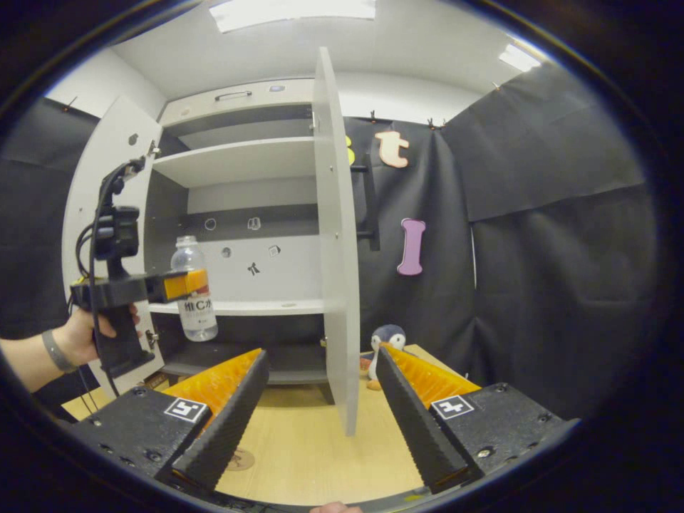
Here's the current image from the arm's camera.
How far back from the lens is pixel (x=404, y=393)? I need it in m. Tell me briefly.
Pixel (x=404, y=393) appears at a camera distance of 0.089 metres.
closer one? pixel (x=425, y=273) / pixel (x=167, y=117)
Tell me briefly.
Measured from the camera, the closer of pixel (x=425, y=273) and pixel (x=167, y=117) is pixel (x=167, y=117).
Calculate the distance from pixel (x=149, y=225) to pixel (x=214, y=120). I need it in m. Tell me briefly.
Pixel (x=149, y=225) and pixel (x=214, y=120) are 0.400 metres apart.
